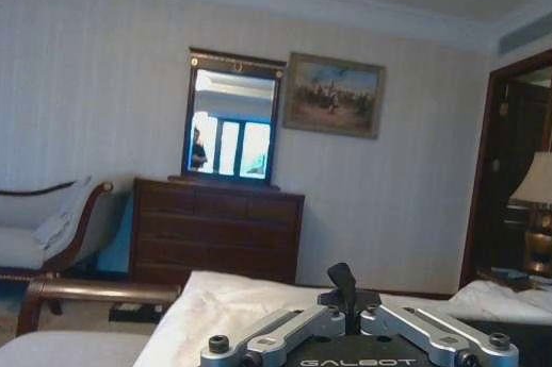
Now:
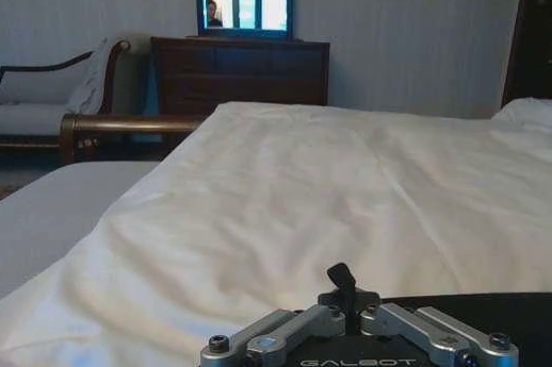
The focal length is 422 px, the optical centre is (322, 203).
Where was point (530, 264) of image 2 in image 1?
out of view
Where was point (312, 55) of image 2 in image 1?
[287, 206]
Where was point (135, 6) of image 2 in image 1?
[124, 145]
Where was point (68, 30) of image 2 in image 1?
[54, 160]
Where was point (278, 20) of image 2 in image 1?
[258, 168]
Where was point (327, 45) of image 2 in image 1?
[302, 197]
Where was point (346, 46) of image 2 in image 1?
[320, 194]
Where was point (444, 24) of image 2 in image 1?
[411, 182]
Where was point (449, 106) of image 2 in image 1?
[414, 256]
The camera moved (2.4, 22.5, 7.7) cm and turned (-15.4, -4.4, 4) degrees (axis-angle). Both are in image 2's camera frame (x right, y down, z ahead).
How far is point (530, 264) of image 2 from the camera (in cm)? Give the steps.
Same point in image 1: out of view, so can't triangulate
Depth ≈ 42.4 cm
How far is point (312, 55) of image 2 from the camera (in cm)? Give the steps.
Same point in image 1: (287, 206)
Lens distortion: small
With the camera's turn undone = (287, 206) rotated by (15.4, 4.4, -4) degrees = (315, 92)
Parallax in y = 92 - 55 = 37 px
Pixels from centre = 92 - 203 = -111 px
Depth = (focal length × move down - pixels from centre × move ahead) / parallax = (422 × 22.5 - (-111) × 7.7) / 37 = (9495 - (-854.7)) / 37 = 10349.7 / 37 = 279.7 cm
